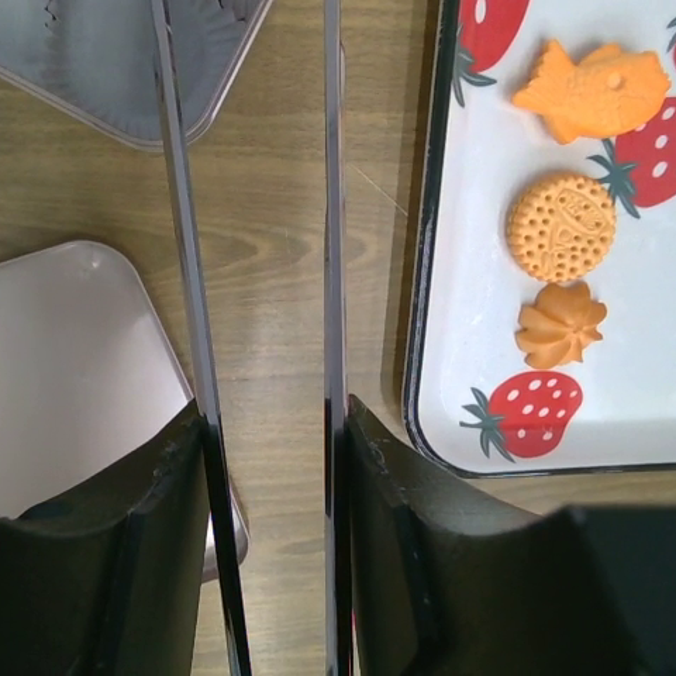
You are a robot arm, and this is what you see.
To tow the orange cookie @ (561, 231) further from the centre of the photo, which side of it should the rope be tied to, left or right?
right

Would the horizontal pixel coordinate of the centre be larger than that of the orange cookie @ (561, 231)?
no

